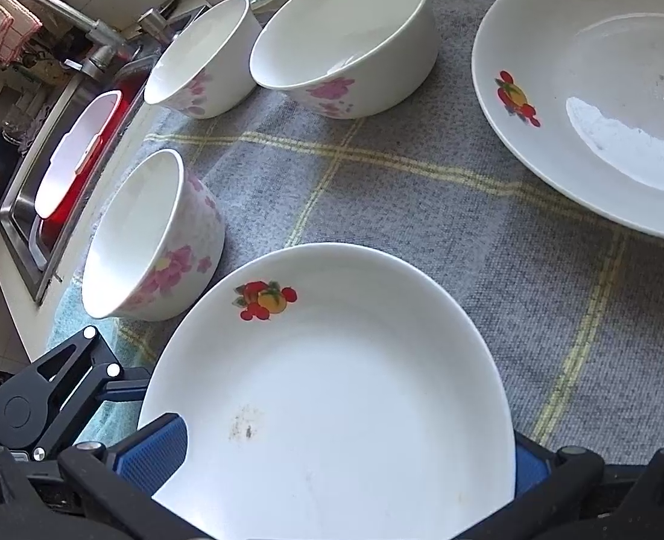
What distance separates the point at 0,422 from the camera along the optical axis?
18.2cm

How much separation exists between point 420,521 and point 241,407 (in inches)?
3.70

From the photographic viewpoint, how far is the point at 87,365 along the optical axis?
218 mm

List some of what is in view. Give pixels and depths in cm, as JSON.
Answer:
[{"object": "sink", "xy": [17, 217], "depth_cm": 80.8}]

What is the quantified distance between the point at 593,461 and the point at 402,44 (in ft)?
0.60

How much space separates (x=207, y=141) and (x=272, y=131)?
8.2cm

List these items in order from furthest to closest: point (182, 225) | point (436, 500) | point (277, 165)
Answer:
point (277, 165) → point (182, 225) → point (436, 500)

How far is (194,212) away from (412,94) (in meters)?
0.14

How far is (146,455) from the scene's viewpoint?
0.350 feet

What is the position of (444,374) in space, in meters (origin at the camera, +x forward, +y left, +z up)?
(0.136, -0.036, -0.033)

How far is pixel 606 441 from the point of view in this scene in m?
0.12

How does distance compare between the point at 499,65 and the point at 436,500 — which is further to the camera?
the point at 499,65

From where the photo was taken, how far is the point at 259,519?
157 mm

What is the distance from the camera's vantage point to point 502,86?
0.17m

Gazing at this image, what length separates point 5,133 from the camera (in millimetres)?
858

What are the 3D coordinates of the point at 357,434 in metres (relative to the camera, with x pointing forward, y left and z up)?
(0.156, -0.010, -0.060)

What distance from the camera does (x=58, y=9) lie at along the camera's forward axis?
515 mm

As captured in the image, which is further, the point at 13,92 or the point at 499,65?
the point at 13,92
